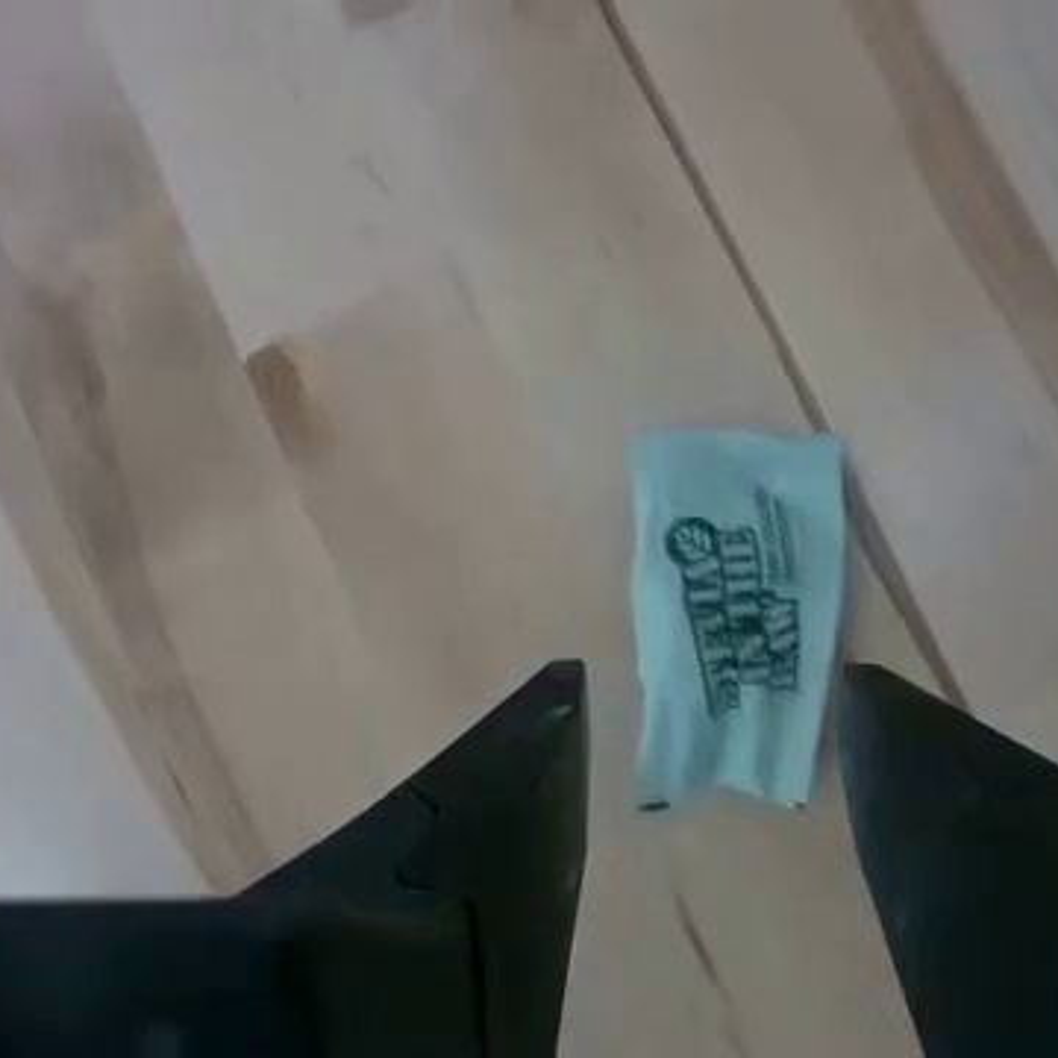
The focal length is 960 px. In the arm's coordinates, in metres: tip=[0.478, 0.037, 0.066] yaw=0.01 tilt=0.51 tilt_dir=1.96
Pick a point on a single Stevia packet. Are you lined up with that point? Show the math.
Single Stevia packet: pixel (733, 612)
Where the gripper would land: (751, 691)
Offset right in the picture ~ -0.002 m
Offset up in the picture ~ 0.013 m
Picture right, in the arm's axes = (cos(yaw), sin(yaw)) = (cos(0.01), sin(0.01)) = (1.000, 0.010)
Picture up, in the arm's axes = (-sin(yaw), cos(yaw)) = (-0.010, 1.000)
Move = offset right * picture right + offset up * picture up = -0.002 * (1.000, 0.010) + 0.013 * (-0.010, 1.000) = (-0.002, 0.013) m
Goal = tip + move = (0.478, 0.037) + (-0.002, 0.013) = (0.476, 0.050) m
Length of the move = sqrt((-0.002)**2 + 0.013**2) = 0.013 m
Lined up (within 0.02 m)? 0.013 < 0.02, so yes
